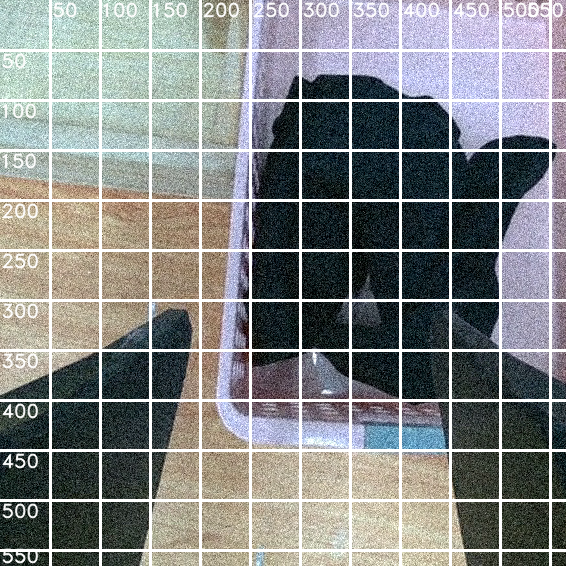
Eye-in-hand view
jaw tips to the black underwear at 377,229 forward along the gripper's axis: 4.1 inches
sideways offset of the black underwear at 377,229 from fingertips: right 1.1 inches
